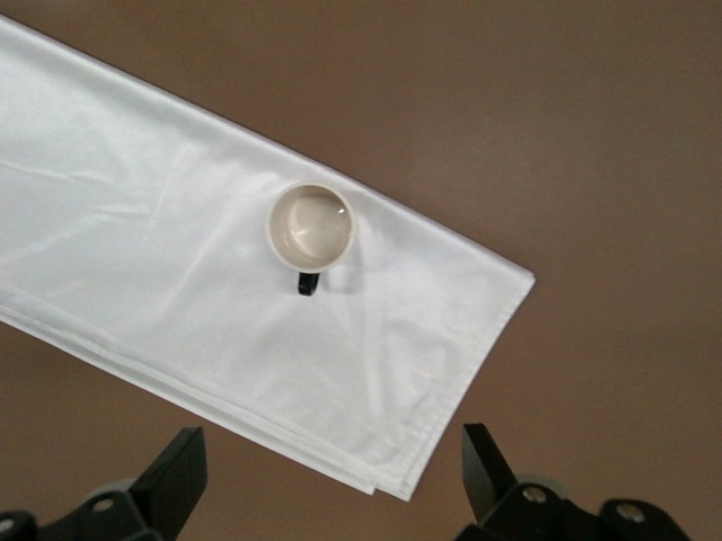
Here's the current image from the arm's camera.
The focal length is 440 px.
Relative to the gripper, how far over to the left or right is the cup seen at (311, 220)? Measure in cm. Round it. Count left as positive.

5

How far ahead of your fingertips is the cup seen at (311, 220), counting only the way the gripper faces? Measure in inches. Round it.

15

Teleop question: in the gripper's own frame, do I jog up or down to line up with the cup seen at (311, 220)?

up

